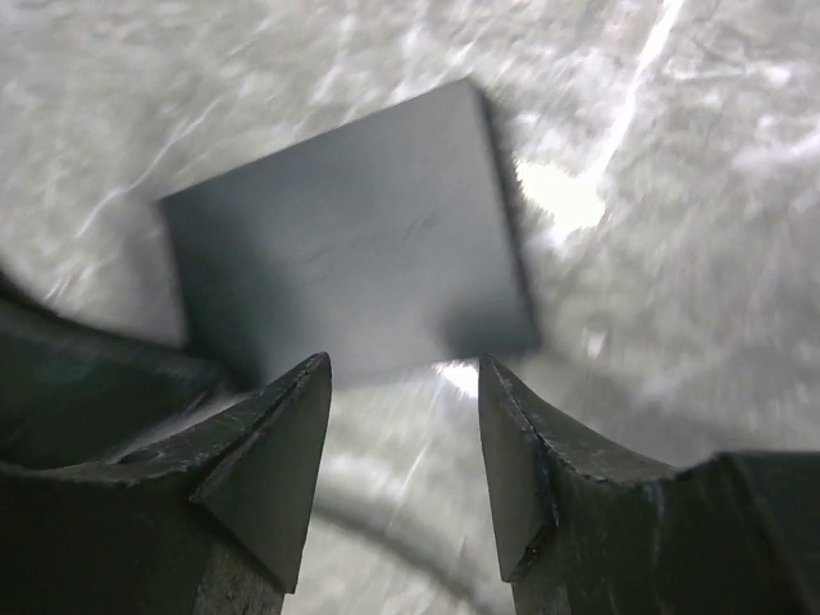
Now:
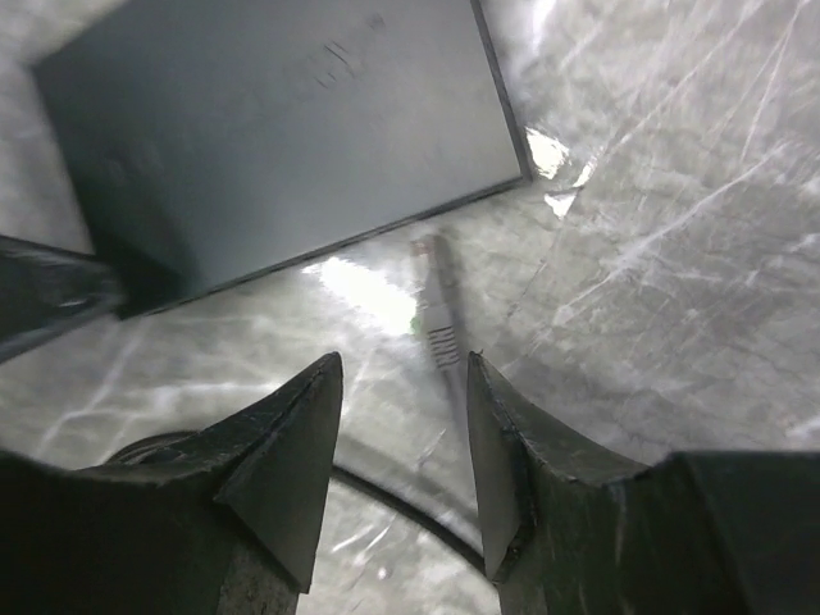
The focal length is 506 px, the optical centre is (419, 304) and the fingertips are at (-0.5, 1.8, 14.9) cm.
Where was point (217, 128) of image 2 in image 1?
[296, 274]
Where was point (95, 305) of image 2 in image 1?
[208, 400]
